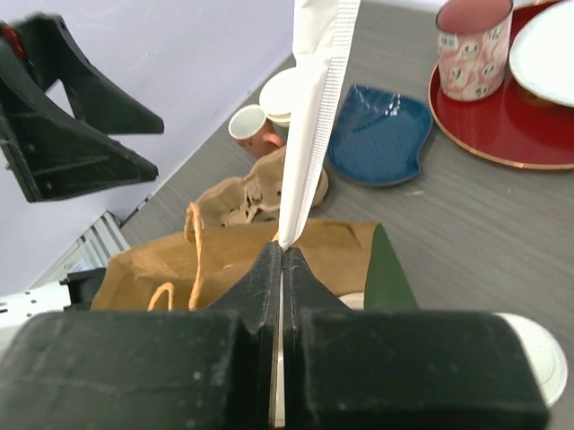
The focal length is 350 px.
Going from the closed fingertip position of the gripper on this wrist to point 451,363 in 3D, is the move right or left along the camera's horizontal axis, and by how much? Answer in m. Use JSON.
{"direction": "right", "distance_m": 0.018}

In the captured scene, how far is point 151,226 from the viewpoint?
26.53 inches

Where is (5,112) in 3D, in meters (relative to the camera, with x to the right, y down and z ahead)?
(-0.173, -0.063, 0.213)

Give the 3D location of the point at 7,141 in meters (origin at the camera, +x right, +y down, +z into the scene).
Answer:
(-0.176, -0.046, 0.218)

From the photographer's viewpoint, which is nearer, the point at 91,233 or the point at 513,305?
the point at 513,305

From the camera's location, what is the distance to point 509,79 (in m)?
0.502

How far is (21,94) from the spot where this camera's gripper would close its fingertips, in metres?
0.190

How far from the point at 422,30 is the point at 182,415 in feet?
2.432

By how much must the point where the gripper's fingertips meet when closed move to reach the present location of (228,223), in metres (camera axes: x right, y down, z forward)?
(-0.093, -0.004, 0.413)

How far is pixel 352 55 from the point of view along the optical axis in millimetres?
672

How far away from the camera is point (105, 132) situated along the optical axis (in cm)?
33.5

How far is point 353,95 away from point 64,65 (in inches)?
16.61

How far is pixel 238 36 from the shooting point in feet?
2.419

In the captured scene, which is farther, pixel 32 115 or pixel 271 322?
pixel 32 115

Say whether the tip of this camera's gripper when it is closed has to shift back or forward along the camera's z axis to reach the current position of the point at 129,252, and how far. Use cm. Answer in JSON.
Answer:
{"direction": "forward", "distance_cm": 12.0}

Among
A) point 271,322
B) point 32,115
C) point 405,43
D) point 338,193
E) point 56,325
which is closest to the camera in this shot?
point 56,325

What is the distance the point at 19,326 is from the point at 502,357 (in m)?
0.500

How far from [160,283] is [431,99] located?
0.457 meters

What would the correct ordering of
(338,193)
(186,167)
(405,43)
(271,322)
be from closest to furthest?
(271,322) < (338,193) < (405,43) < (186,167)

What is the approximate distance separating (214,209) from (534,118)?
473mm

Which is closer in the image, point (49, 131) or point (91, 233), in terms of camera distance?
point (49, 131)

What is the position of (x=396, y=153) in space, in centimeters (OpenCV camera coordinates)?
(16.0, -9.0, 51.7)

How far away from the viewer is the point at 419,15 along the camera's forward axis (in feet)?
2.139

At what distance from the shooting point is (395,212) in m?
0.485

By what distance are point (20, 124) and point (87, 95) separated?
10.5cm

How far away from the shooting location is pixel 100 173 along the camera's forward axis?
25.9 cm

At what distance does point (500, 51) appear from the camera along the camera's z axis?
448 millimetres
